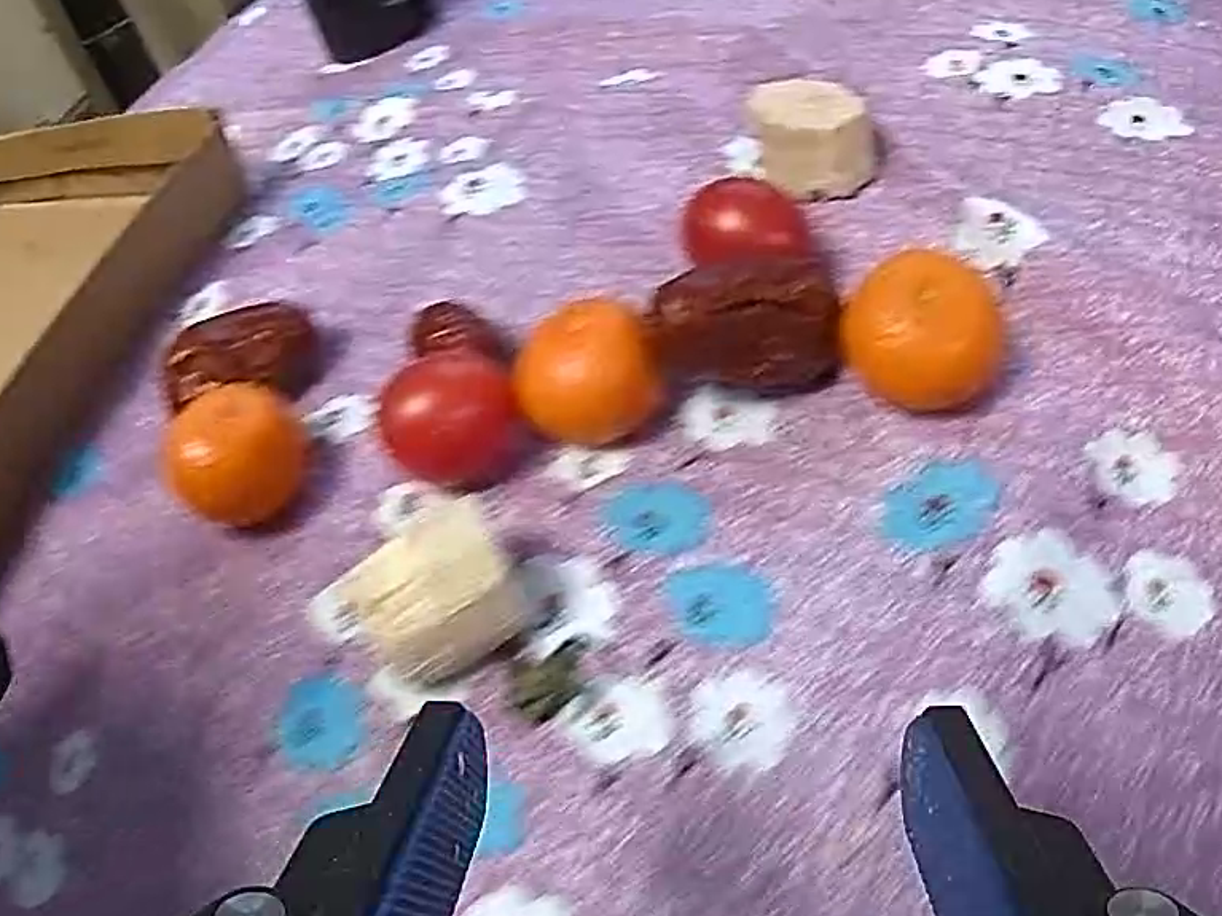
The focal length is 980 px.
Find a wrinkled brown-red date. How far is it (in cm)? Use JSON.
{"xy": [744, 320], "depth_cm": 20.0}
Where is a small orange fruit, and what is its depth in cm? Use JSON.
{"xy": [921, 335], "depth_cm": 18.9}
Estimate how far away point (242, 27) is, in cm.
45.2
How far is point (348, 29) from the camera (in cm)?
39.0
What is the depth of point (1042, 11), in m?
0.302
